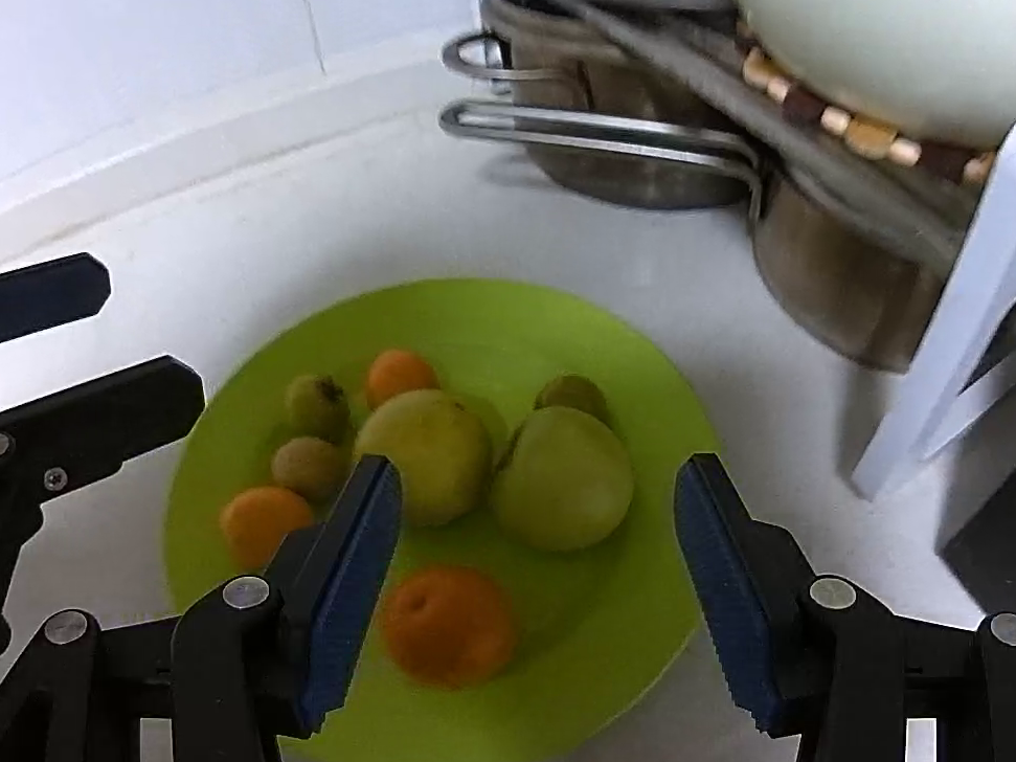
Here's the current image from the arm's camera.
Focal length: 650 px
From the camera's viewpoint, on which side of the green fruit at 566,478 is the small orange fruit at 398,370 not located: right or left? Format: JSON
Answer:
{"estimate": "right"}
Suppose I flip the picture like a mirror. Where does the small orange fruit at 398,370 land relative to the green fruit at 566,478: left or right? Format: JSON
Answer:
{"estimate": "right"}
